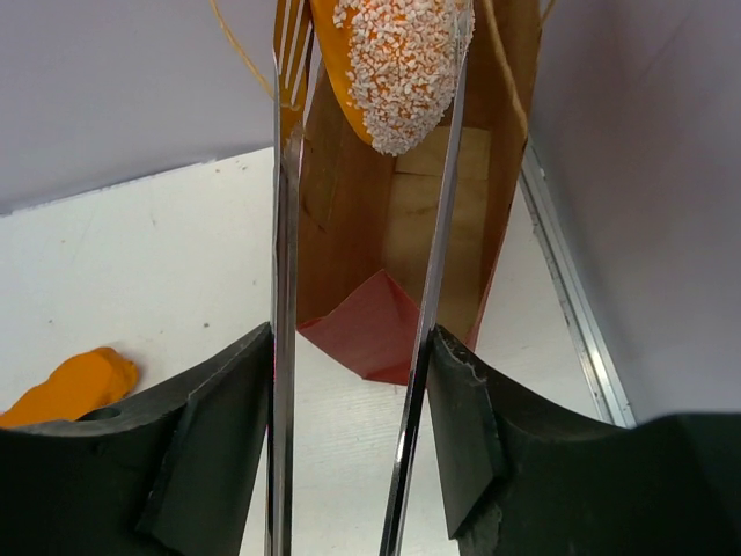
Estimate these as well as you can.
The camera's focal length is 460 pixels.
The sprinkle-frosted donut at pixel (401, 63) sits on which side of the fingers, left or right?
right
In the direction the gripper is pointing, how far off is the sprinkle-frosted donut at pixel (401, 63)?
roughly 6.4 centimeters
